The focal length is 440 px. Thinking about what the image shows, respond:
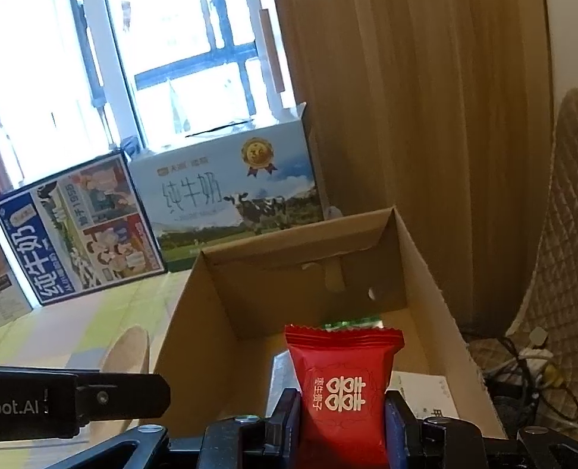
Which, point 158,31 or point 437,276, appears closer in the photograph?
point 437,276

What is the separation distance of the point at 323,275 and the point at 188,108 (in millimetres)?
2788

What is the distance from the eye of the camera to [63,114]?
2545 millimetres

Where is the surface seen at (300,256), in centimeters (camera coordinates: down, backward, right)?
(2.3, -45.9, 1.1)

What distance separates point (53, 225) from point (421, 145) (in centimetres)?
64.6

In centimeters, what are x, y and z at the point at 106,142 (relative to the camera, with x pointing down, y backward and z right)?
(-69.1, -302.2, -132.8)

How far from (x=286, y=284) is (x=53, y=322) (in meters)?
0.453

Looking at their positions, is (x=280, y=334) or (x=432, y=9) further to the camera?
(x=432, y=9)

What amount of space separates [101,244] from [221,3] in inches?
104.38

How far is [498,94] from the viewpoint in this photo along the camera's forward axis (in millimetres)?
731

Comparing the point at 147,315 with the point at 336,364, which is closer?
the point at 336,364

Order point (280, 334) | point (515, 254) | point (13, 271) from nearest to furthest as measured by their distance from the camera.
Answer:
point (280, 334), point (13, 271), point (515, 254)

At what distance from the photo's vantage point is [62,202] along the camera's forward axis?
0.654 meters

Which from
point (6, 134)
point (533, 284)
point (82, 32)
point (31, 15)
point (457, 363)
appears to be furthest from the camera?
point (82, 32)

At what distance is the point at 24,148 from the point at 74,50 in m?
1.492

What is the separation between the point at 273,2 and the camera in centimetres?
65.5

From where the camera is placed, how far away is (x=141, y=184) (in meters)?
0.651

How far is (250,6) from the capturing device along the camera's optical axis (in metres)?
1.436

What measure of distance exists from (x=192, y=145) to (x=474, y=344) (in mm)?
627

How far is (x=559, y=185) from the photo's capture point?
677mm

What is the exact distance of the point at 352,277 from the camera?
469 millimetres

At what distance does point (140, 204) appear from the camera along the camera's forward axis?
66.7 cm

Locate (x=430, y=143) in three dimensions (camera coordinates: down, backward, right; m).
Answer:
(-0.168, -0.767, 0.250)
